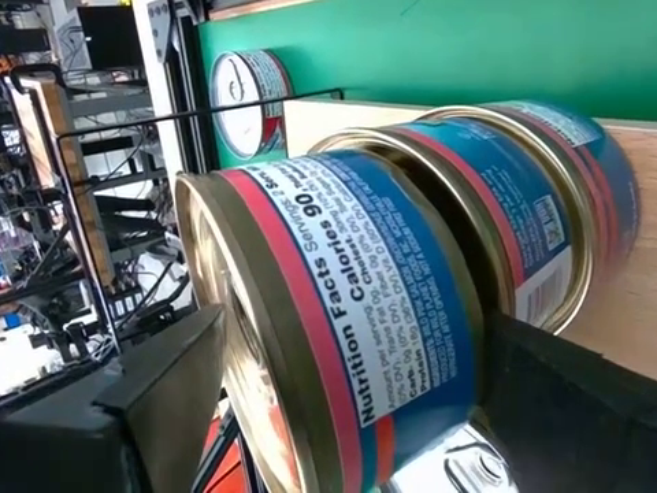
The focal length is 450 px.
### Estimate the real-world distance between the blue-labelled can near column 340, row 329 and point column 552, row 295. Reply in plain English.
~7.3 cm

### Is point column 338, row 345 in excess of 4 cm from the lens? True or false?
True

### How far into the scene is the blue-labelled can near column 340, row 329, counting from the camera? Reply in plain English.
The depth is 8.2 cm.

